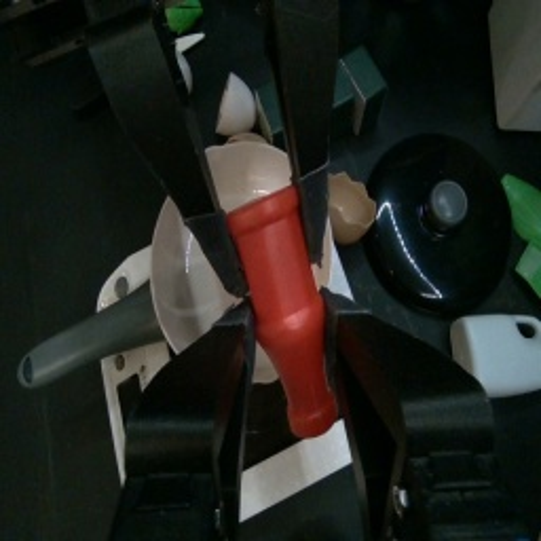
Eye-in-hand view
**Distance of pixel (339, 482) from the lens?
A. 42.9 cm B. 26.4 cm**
B

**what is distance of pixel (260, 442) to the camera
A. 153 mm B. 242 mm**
B

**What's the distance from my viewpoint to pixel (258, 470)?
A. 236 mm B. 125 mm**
A

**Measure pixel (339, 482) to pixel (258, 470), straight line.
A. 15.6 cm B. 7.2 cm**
B

